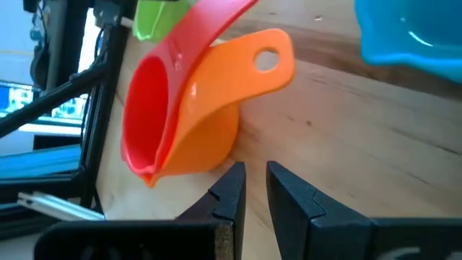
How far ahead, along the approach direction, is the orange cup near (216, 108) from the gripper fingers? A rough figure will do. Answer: Looks like 10 millimetres.
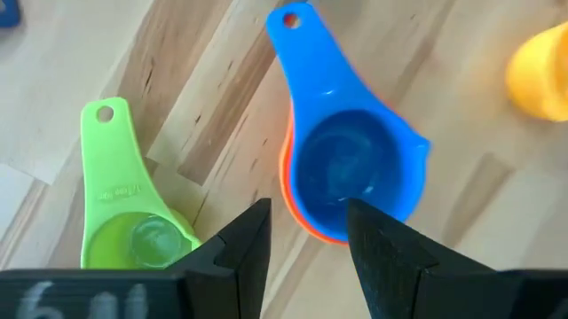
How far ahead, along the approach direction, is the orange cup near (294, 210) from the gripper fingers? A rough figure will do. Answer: Looks like 44 millimetres.
